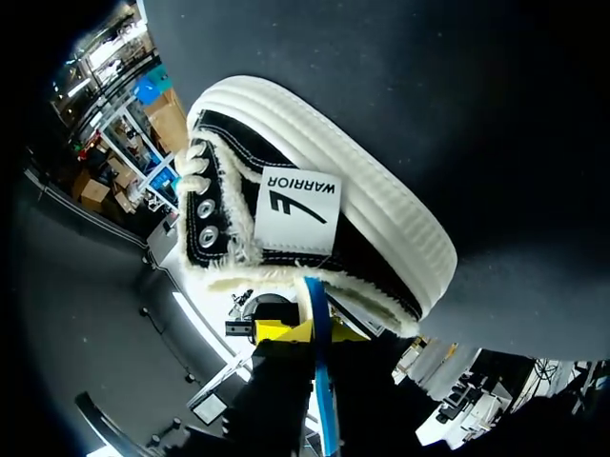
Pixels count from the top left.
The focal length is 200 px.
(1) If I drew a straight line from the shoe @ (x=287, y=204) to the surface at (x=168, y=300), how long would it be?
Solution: It comes to 333cm.
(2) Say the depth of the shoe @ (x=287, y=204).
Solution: 9cm, roughly.
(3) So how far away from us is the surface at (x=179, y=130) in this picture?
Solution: Around 59cm.
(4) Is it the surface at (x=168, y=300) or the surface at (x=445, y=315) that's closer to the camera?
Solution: The surface at (x=445, y=315) is in front.
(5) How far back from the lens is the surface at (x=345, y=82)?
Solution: It's roughly 7cm from the lens.
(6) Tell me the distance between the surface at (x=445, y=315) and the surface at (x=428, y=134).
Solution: approx 17cm
